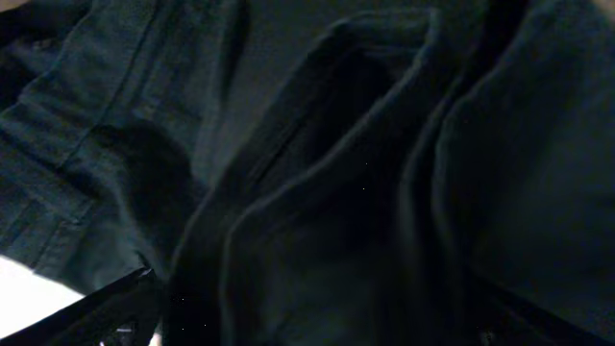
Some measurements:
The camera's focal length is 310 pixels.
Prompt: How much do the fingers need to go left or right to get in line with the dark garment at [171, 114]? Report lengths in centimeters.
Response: 7.5 cm left

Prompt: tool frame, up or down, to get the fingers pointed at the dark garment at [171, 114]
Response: up

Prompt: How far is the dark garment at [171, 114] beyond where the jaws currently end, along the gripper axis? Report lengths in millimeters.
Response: roughly 99 mm

